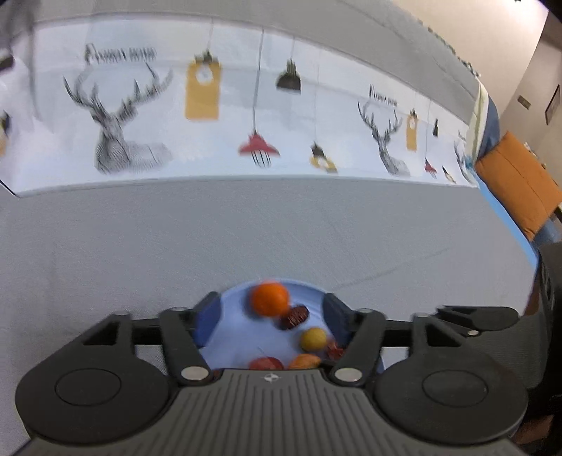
Prompt: In the real world, how wide is the small orange @ [269, 299] (cm)? Number only.
Response: 4.0

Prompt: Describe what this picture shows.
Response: A black gripper reaches over a plate of small colourful fruit-like items on a grey surface, with a white backdrop decorated with deer behind it.

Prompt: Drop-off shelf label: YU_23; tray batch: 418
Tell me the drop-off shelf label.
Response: The drop-off shelf label is YU_23.

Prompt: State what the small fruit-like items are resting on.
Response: A pale blue plate

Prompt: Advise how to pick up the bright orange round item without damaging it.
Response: Close the gripper gently around its sides and lift it slowly straight up.

